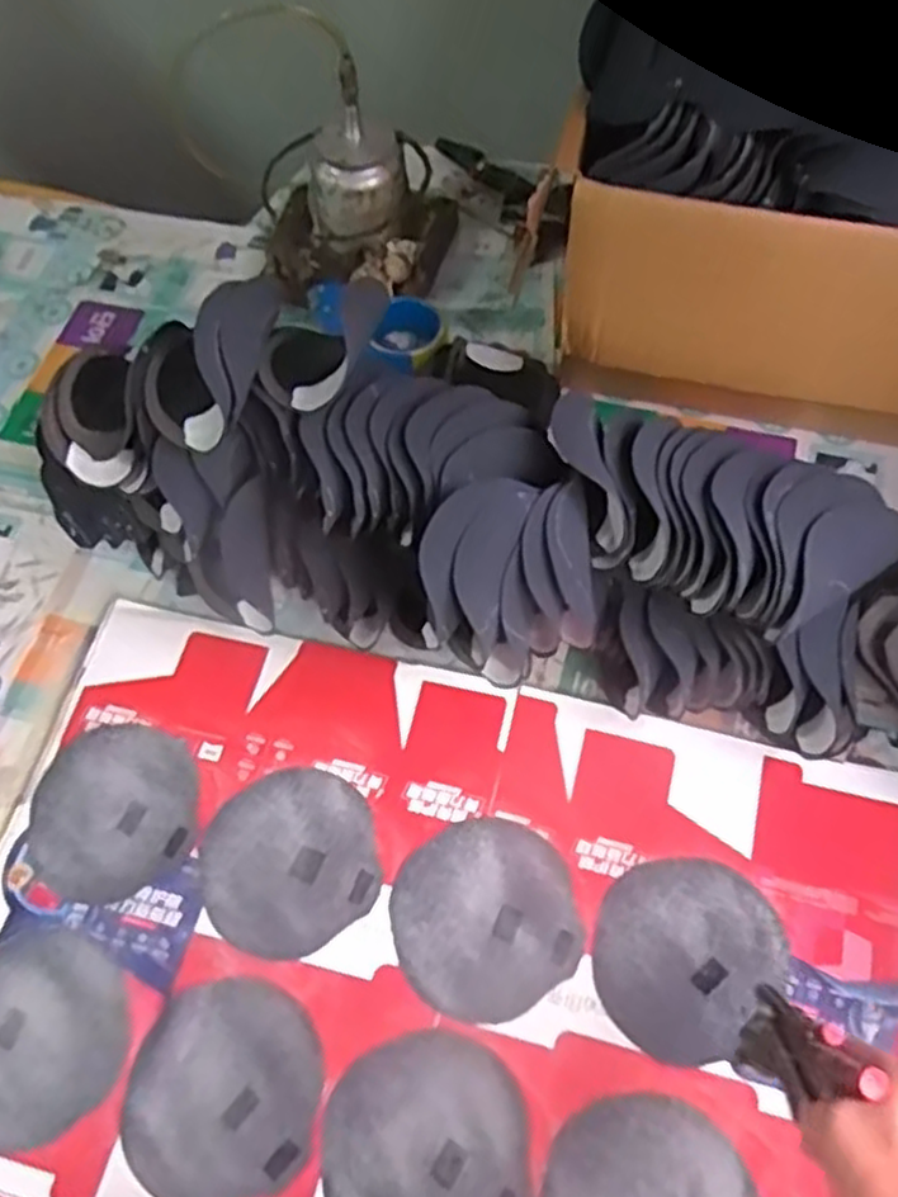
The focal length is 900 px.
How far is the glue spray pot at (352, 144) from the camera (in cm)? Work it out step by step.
Edge pixels: (348, 52), (348, 245)
Physical span ≈ 20.9 cm
Apparent span = 245 - 52 = 193 px
Depth = focal length × physical span / apparent span = 900 × 20.9 / 193 = 97.5 cm
